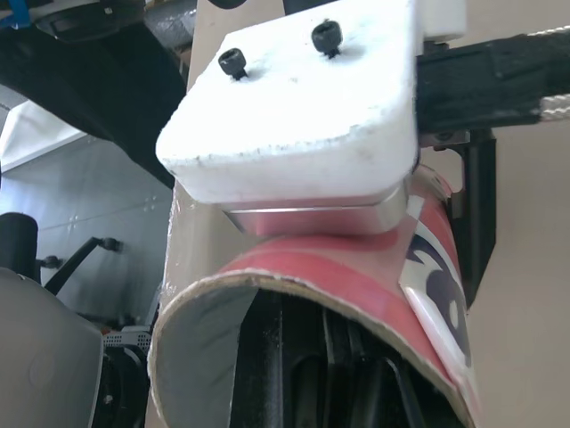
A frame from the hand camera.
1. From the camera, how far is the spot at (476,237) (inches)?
I'd say 4.2 inches.
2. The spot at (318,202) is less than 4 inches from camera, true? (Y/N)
Y.
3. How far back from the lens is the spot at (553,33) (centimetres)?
Roughly 6.7 centimetres.
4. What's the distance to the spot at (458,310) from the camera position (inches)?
Maybe 2.9 inches.
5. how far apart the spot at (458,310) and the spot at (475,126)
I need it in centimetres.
3.8 centimetres or so.
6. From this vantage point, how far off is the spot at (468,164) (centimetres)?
It's about 10.4 centimetres away.
